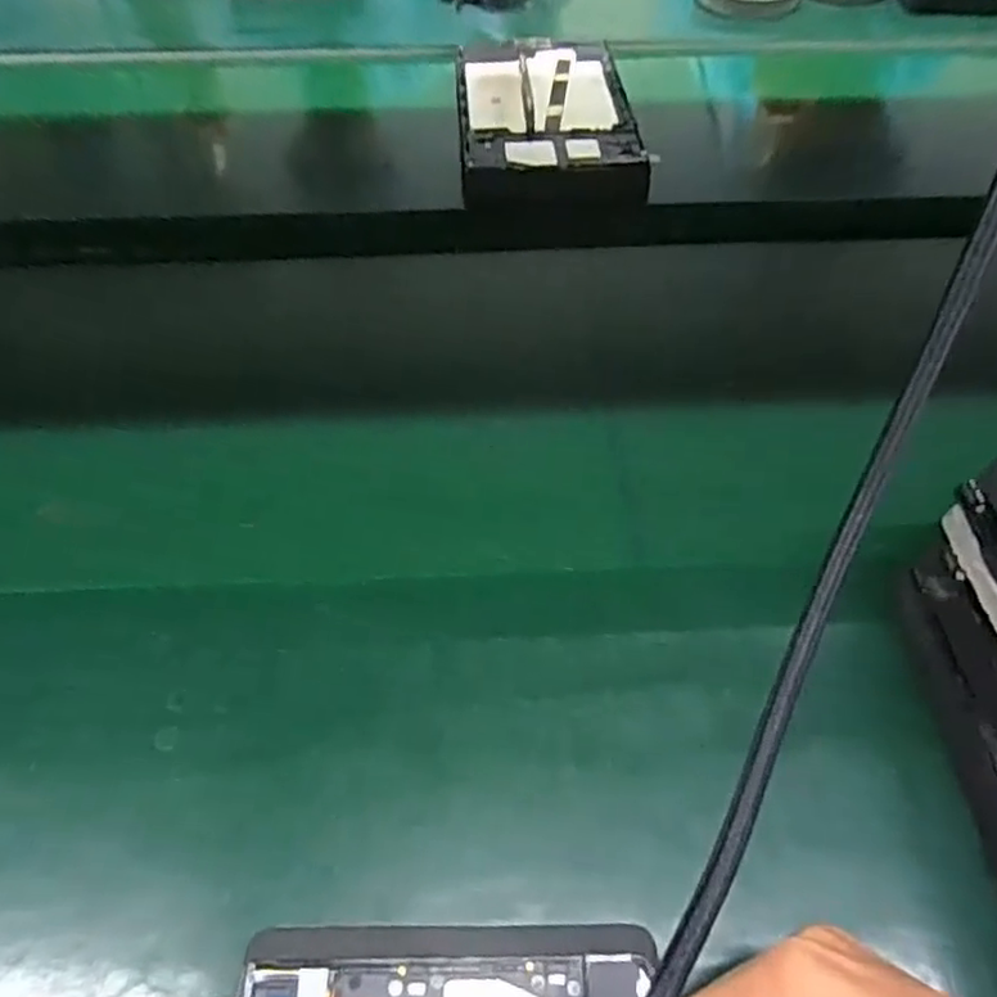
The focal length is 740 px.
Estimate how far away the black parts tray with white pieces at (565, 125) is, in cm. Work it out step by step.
Edges: (461, 157), (651, 157)
True size ≈ 17.4 cm
Apparent size = 651 − 461 = 190 px
Distance = focal length × true size ÷ apparent size = 740 × 17.4 ÷ 190 = 67.8 cm
